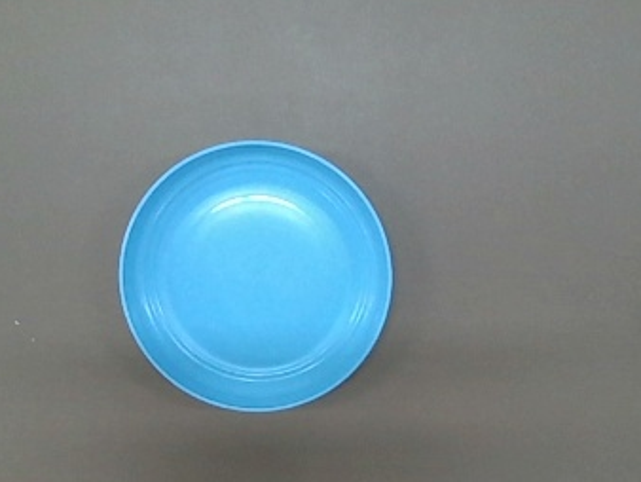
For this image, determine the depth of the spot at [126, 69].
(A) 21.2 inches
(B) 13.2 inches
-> (A)
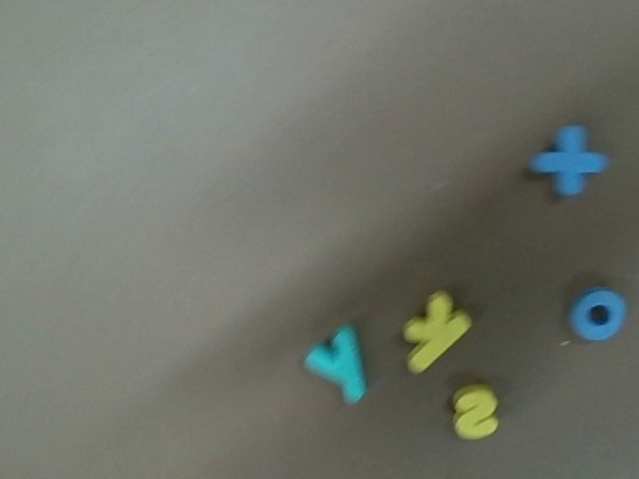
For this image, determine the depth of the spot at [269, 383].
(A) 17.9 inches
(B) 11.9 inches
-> (B)
